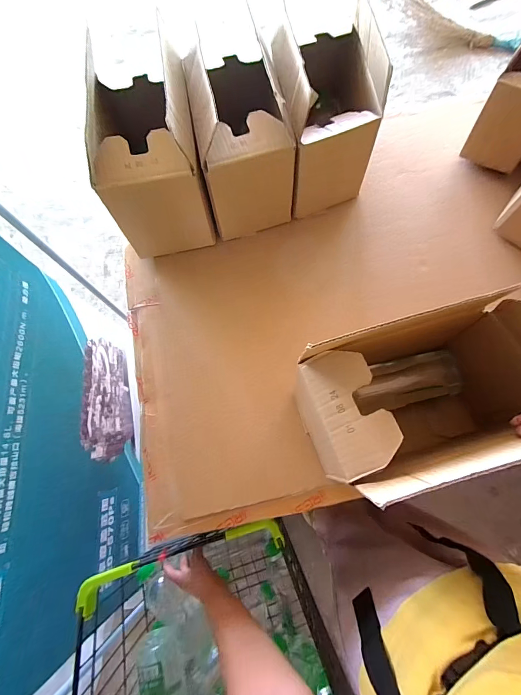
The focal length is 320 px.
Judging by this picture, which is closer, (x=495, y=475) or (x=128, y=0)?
(x=495, y=475)

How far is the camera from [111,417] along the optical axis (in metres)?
0.948

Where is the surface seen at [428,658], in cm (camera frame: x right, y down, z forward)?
(17.4, 32.1, 32.9)

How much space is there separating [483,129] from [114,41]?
6.773 feet

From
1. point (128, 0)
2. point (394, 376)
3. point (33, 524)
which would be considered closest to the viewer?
point (394, 376)

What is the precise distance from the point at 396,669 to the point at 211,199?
63.5 centimetres

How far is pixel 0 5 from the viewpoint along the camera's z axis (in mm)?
1397

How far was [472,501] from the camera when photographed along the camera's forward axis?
1219mm

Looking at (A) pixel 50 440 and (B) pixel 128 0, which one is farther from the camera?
(B) pixel 128 0

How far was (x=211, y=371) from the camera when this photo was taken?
532mm

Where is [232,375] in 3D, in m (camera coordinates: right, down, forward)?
(-0.044, 0.046, 0.530)

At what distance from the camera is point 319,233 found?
588 millimetres

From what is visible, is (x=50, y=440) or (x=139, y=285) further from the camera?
(x=50, y=440)

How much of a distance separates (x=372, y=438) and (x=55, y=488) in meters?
0.700

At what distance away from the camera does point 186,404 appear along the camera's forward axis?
0.504 m

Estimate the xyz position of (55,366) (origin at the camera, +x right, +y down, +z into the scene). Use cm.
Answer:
(-45.2, 4.2, 74.1)

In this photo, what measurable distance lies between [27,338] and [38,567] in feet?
1.417

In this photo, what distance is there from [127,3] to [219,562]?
257.0 cm

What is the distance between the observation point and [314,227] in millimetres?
589

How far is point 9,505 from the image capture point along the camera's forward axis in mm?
586

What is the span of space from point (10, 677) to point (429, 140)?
3.917ft

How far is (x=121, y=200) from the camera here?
0.441 m

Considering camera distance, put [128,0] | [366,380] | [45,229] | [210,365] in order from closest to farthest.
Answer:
[366,380] < [210,365] < [45,229] < [128,0]
